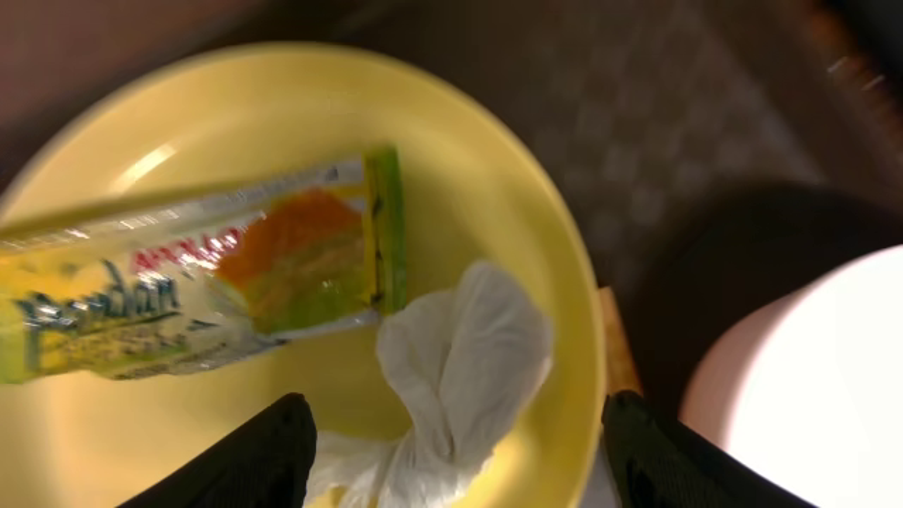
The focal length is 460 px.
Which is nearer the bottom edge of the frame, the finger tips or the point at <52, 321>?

the finger tips

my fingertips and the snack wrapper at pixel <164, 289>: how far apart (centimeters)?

10.3cm

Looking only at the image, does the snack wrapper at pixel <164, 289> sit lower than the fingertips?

no

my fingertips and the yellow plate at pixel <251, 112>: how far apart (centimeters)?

11.9cm

